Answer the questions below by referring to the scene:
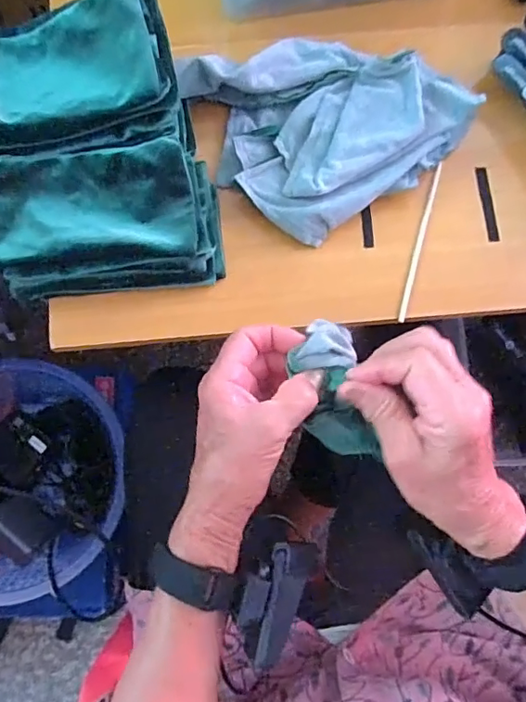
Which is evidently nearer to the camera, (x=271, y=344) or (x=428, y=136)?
(x=271, y=344)

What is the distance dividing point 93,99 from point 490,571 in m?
0.431

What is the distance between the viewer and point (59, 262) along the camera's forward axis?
0.417m

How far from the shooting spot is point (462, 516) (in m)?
0.316

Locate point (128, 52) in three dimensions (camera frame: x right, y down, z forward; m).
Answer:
(-0.101, -0.225, 0.394)

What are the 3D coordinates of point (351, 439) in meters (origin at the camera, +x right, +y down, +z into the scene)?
(0.059, 0.059, 0.353)

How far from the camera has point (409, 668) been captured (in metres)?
0.401

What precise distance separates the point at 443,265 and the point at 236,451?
269 mm

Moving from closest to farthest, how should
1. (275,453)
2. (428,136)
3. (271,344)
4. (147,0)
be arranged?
1. (275,453)
2. (271,344)
3. (147,0)
4. (428,136)

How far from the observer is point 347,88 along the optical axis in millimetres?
478

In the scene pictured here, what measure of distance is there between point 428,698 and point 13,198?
0.465 metres

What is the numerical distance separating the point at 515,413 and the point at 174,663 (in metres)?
0.739

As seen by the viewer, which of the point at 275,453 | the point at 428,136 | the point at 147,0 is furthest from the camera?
the point at 428,136

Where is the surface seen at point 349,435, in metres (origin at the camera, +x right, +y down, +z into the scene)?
(0.058, 0.057, 0.353)

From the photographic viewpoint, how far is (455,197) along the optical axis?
49.0 centimetres

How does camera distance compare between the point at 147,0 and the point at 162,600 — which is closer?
the point at 162,600

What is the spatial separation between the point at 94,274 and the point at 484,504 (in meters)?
0.332

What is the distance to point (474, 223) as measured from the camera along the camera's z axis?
0.482 m

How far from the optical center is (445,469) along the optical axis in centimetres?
30.4

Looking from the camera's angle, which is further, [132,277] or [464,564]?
[132,277]

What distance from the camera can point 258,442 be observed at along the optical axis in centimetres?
32.4

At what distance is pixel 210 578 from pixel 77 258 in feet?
0.858

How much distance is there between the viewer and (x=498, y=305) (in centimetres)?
46.4
